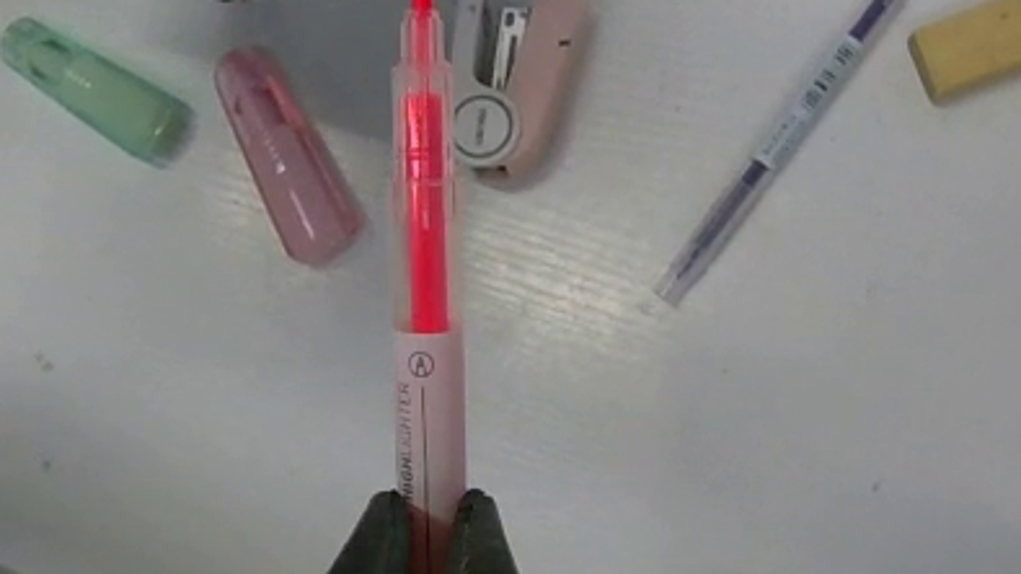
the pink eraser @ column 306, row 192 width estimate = 2.7 centimeters
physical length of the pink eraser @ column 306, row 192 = 8.6 centimeters
